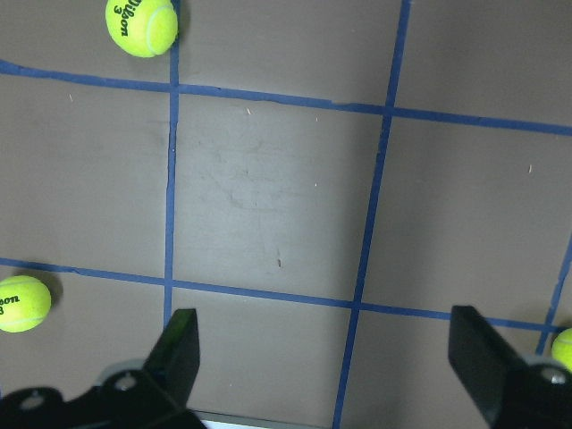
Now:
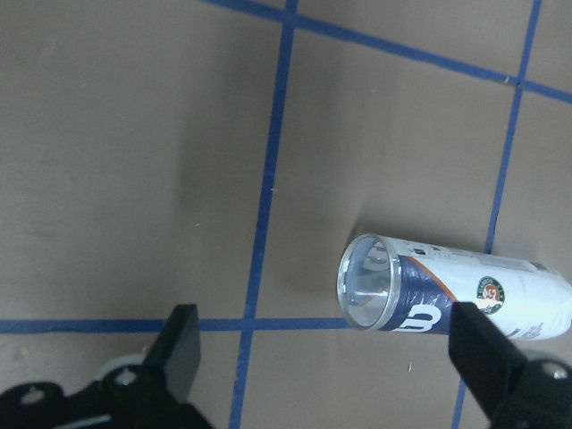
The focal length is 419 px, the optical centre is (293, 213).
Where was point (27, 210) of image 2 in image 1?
[251, 17]
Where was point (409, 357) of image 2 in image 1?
[530, 160]
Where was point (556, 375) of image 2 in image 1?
on the gripper
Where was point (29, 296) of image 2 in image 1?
[250, 74]
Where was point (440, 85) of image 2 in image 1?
out of view
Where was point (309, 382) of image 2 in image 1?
[435, 165]
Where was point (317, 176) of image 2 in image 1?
out of view
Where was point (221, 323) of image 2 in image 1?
[369, 107]
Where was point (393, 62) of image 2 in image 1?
out of view
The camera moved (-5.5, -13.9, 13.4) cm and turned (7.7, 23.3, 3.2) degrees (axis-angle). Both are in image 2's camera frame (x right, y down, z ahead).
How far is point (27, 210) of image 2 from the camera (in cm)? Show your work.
In image 1: (251, 17)
Lens distortion: small
Without the rotation = (251, 17) rotated by (-7.7, -23.3, -3.2) degrees = (57, 69)
Shift in y = 69 - 210 = -141 px
Pixels from centre = 69 - 213 = -144 px
Depth = (focal length × move down - pixels from centre × move ahead) / shift = (419 × (-13.9) - (-144) × 13.4) / (-141) = (-5824.1 - (-1929.6)) / (-141) = -3894.5 / (-141) = 27.6 cm
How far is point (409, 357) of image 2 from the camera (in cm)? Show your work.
In image 1: (530, 160)
Lens distortion: small
Without the rotation = (530, 160) rotated by (-7.7, -23.3, -3.2) degrees = (336, 213)
Shift in y = 213 - 357 = -144 px
Pixels from centre = 213 - 213 = 0 px
Depth = (focal length × move down - pixels from centre × move ahead) / shift = (419 × (-13.9) - 0 × 13.4) / (-144) = (-5824.1 - 0) / (-144) = -5824.1 / (-144) = 40.4 cm
